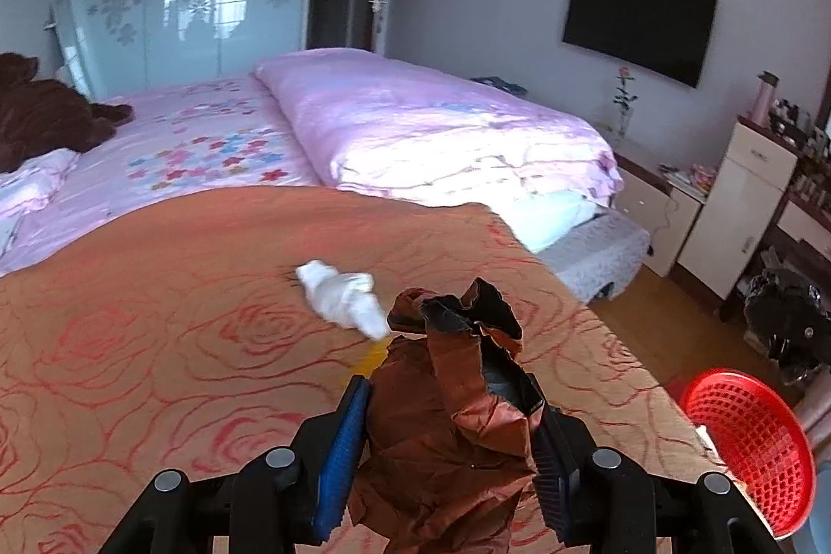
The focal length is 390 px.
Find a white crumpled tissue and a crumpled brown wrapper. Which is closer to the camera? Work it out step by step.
White crumpled tissue: pixel (343, 297), depth ≈ 24.6 cm
Crumpled brown wrapper: pixel (441, 451), depth ≈ 9.2 cm
Comparison: 9.2 < 24.6
Closer to the camera: crumpled brown wrapper
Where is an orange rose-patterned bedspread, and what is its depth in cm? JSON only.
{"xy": [126, 376], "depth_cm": 18.5}
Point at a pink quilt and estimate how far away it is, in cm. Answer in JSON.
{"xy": [441, 124], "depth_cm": 75.0}
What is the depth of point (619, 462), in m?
0.072
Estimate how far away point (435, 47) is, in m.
3.030
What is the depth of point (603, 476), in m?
0.069
